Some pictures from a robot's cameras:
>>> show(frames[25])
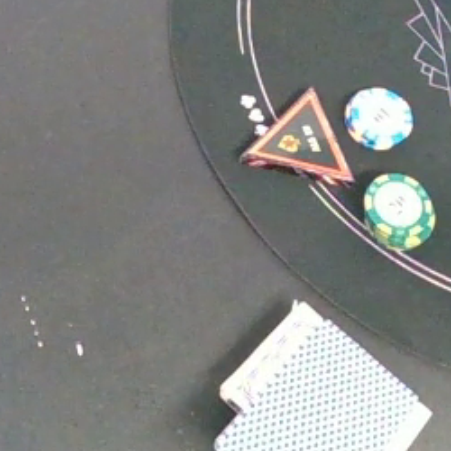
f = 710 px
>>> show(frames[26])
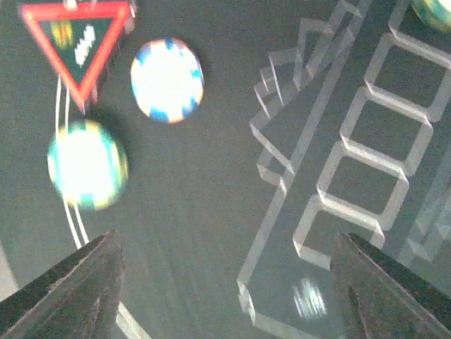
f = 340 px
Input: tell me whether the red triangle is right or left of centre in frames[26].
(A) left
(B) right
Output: A
